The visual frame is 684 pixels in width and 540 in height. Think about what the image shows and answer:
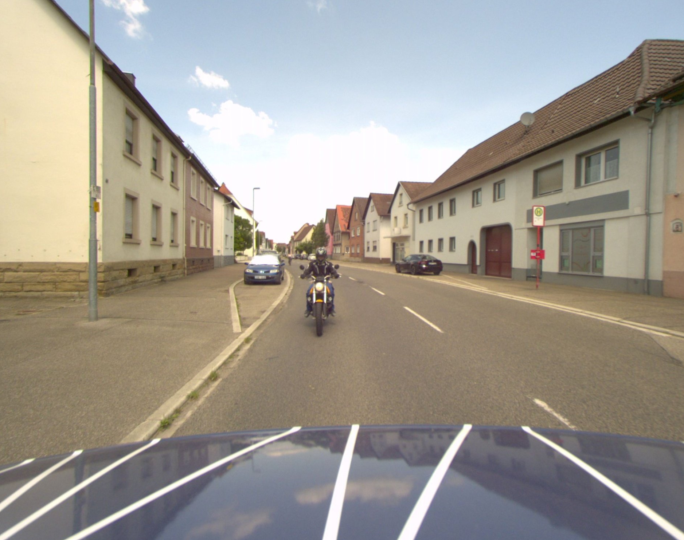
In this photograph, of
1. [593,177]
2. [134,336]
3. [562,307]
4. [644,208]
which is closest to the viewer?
[134,336]

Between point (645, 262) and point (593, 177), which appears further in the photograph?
point (593, 177)

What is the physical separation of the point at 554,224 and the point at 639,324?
27.7 ft

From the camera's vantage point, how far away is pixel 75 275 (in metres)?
9.90

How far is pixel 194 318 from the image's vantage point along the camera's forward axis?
829cm

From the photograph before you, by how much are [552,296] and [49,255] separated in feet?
50.5

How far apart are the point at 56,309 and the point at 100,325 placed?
323 cm

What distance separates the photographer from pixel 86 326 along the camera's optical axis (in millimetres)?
6678

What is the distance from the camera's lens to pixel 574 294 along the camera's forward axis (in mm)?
10967

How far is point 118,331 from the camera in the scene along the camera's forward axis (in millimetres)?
6735

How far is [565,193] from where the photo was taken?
13.2 metres

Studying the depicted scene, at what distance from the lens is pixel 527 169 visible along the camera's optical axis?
51.1 ft

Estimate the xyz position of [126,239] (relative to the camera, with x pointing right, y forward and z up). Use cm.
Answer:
(-769, 1224, 110)

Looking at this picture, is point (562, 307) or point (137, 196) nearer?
point (562, 307)

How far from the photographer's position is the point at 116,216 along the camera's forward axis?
36.2 ft

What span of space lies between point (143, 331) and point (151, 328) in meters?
0.30

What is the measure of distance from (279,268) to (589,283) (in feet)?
43.4

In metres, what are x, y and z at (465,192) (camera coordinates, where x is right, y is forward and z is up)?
(8.34, 21.70, 5.23)

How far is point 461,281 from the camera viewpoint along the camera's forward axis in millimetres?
17060

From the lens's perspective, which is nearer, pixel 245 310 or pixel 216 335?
pixel 216 335

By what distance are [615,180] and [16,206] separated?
18.5m

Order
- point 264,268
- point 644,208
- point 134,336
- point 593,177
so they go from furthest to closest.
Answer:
point 264,268
point 593,177
point 644,208
point 134,336

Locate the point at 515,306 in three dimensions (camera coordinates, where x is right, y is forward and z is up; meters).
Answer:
(5.11, 9.50, -1.04)
